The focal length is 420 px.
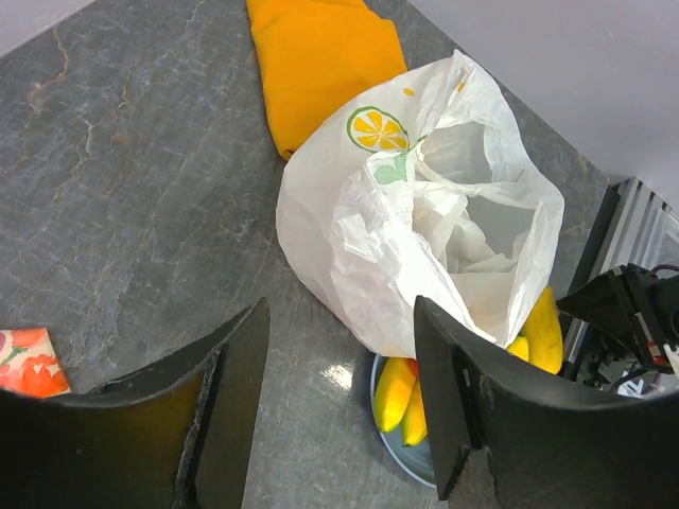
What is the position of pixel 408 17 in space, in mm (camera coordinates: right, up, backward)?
(99, 372, -644)

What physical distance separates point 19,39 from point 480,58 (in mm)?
626

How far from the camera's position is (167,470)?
0.065 metres

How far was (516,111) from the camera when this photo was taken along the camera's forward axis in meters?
0.668

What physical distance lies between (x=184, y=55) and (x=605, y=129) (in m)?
0.643

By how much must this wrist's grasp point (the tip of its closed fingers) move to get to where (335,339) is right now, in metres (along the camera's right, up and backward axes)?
(-0.009, -0.074, -0.310)

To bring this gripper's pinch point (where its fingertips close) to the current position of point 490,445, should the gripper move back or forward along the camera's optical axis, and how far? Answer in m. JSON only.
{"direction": "back", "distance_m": 0.076}

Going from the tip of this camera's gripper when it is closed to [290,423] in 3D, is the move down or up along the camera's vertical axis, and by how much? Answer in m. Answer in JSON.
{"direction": "down", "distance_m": 0.151}

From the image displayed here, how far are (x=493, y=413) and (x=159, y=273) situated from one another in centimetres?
40.6

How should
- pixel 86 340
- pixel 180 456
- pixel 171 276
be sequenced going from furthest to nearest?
pixel 171 276 > pixel 86 340 > pixel 180 456

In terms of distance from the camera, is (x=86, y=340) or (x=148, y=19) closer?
(x=86, y=340)

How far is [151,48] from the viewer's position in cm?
48.2

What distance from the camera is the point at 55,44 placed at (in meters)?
0.446

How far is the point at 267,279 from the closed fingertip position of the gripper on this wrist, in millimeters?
315

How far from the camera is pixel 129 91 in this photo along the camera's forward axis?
0.459 m

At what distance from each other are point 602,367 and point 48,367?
644 mm

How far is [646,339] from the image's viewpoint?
14.71 inches

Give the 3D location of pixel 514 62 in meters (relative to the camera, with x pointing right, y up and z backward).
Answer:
(0.271, 0.312, -0.663)

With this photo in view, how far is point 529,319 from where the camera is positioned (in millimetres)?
469

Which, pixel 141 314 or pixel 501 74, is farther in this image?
pixel 501 74

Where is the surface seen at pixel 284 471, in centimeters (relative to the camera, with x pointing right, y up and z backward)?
(-6.0, -21.1, -40.4)

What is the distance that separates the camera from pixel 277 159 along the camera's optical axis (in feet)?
1.632

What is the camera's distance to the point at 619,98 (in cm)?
62.6

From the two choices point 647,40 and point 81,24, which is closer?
point 81,24

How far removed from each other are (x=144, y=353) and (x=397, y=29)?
565 millimetres

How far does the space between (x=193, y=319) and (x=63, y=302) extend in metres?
0.116

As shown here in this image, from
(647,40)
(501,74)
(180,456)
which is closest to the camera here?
(180,456)
